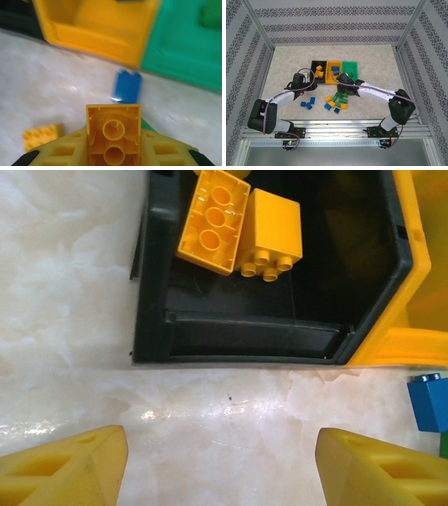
Q1. In order to align with the black bin at (150, 275), should the arm translate left or right? Answer in JSON.
A1. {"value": "left"}

Q2. Is it an upward or downward move in the gripper's image to point at the black bin at (150, 275)? Answer in JSON.
A2. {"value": "up"}

